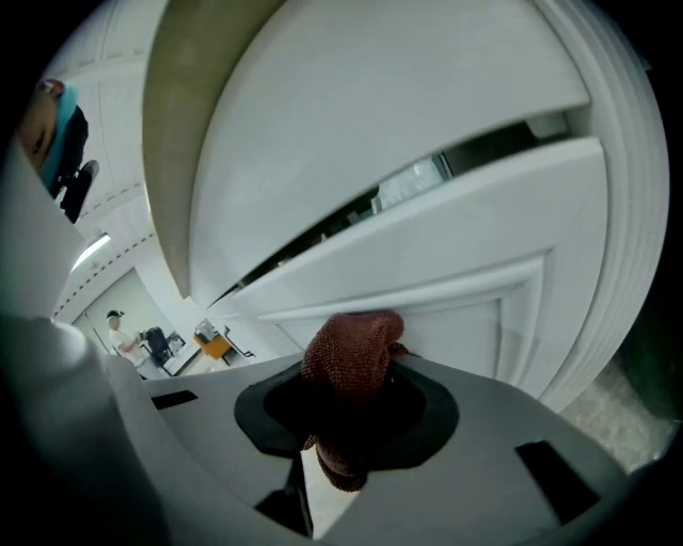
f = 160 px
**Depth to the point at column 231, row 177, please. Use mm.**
Roughly 70 mm

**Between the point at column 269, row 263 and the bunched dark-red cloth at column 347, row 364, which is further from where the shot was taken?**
The point at column 269, row 263

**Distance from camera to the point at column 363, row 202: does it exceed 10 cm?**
No

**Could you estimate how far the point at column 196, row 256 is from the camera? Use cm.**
Roughly 18 cm

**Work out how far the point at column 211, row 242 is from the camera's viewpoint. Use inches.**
Roughly 5 in

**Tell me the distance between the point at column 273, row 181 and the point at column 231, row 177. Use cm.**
Roughly 4 cm

